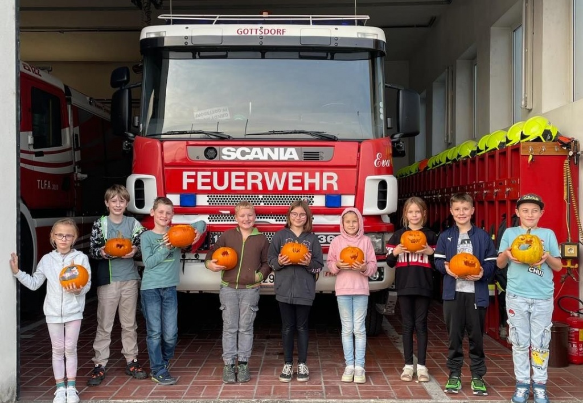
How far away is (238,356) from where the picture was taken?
541cm

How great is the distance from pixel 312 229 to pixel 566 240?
106 inches

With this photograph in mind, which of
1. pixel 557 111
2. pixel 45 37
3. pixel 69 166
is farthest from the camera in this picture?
pixel 45 37

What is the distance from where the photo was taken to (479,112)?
442 inches

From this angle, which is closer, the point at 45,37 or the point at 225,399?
the point at 225,399

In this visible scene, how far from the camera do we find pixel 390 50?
18.0m

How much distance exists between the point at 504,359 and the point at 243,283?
9.38 ft

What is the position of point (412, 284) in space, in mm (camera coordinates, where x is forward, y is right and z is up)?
(5227, 1058, -727)

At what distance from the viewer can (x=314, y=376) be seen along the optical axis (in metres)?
5.51

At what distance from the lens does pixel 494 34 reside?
10.4m

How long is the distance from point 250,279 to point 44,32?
1442 cm

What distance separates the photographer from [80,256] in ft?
16.1

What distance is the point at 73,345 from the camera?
477cm

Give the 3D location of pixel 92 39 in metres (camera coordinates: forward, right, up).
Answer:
(17.66, -5.88, 4.79)

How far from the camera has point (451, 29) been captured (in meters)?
13.5

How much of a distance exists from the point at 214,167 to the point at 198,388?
6.83 ft

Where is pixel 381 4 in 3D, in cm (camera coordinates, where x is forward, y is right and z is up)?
(1380, 207, 455)

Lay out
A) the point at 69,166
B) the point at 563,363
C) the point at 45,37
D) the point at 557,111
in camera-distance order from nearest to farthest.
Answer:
1. the point at 563,363
2. the point at 557,111
3. the point at 69,166
4. the point at 45,37

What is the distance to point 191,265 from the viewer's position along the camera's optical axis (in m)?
5.86

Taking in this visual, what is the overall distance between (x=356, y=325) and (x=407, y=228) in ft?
3.23

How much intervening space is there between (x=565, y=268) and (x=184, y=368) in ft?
13.1

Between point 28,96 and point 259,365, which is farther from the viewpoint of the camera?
point 28,96

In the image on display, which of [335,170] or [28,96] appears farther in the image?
[28,96]
